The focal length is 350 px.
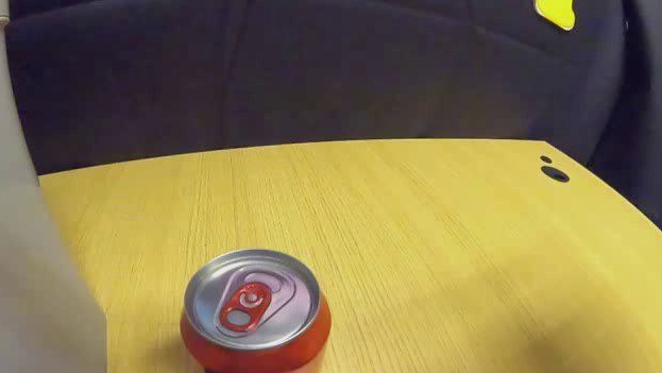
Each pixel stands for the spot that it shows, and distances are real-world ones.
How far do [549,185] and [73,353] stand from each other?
626mm

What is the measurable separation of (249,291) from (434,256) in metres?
0.226

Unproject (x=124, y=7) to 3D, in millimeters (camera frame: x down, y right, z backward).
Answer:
(-227, -202, -265)

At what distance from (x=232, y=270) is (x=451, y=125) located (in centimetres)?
49.3

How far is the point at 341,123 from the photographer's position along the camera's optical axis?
480mm

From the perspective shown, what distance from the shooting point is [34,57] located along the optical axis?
0.818 ft

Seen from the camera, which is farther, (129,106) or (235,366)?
(129,106)

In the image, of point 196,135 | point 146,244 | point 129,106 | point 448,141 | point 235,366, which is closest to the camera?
point 235,366

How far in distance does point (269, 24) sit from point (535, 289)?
420 millimetres

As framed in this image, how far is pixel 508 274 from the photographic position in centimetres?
29.7

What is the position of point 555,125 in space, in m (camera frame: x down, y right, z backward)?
(-0.163, 0.484, -0.608)

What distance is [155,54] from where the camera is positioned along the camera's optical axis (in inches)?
12.62

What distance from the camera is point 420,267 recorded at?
0.297 metres

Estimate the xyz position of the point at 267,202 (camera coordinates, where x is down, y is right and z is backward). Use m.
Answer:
(0.019, -0.069, -0.364)

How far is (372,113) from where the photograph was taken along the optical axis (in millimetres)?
481

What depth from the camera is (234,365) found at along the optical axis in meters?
0.109

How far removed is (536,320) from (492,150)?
1.224ft

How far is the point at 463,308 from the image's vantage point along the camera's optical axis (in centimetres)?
25.6

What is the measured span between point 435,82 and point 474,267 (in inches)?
12.17

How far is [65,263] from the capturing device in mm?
158

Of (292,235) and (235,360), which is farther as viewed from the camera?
(292,235)

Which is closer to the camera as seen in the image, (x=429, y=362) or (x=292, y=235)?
(x=429, y=362)

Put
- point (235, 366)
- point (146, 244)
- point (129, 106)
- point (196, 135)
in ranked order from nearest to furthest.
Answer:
point (235, 366) → point (146, 244) → point (129, 106) → point (196, 135)
